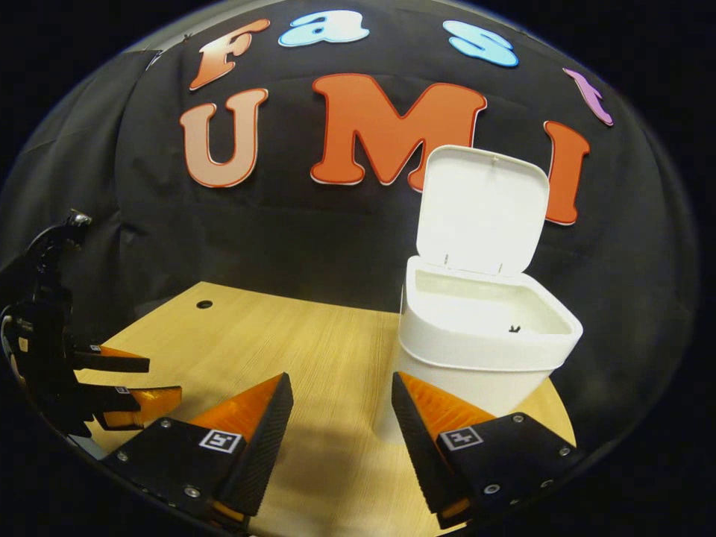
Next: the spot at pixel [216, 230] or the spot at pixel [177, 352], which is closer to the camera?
The spot at pixel [177, 352]

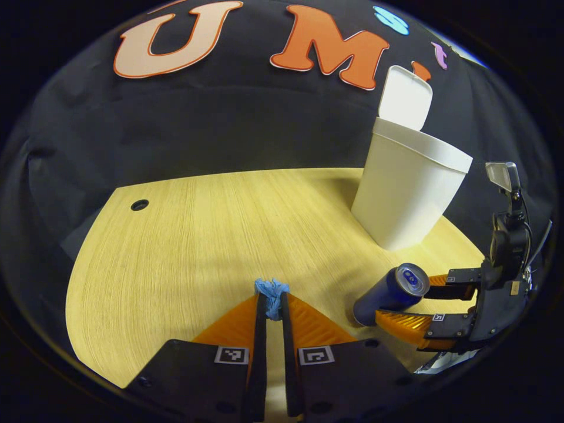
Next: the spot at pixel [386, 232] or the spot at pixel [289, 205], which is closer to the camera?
The spot at pixel [386, 232]

